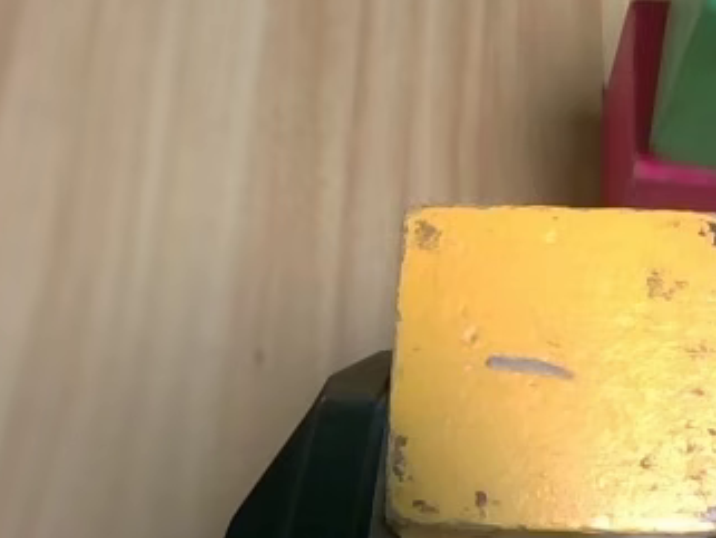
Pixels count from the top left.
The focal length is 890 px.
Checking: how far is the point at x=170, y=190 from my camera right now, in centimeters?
I'd say 19.8 centimeters.
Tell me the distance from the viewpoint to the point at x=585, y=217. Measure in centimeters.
I'd estimate 10.8 centimeters.
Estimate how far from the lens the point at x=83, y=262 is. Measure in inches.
It's 7.6 inches away.
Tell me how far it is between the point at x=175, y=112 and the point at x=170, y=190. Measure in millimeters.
My estimate is 20 millimeters.
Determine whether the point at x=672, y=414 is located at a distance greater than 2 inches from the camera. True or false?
true
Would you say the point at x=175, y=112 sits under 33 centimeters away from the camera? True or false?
true
